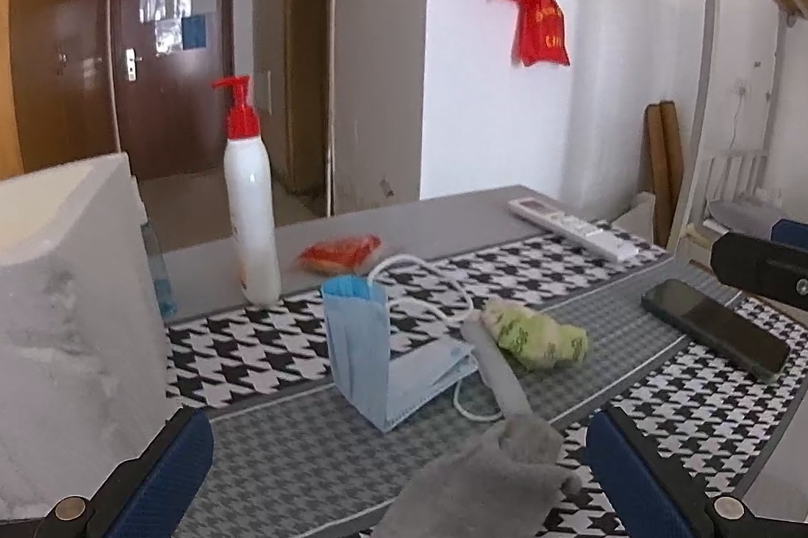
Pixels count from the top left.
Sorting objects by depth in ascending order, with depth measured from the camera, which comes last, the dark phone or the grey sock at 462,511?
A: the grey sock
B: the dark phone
B
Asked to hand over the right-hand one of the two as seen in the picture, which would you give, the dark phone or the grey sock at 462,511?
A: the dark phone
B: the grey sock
A
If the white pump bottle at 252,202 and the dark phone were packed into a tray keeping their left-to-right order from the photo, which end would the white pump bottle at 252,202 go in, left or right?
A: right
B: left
B
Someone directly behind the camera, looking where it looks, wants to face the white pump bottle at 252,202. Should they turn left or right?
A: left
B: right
A
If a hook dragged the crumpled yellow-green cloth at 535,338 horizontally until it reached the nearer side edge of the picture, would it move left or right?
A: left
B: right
B
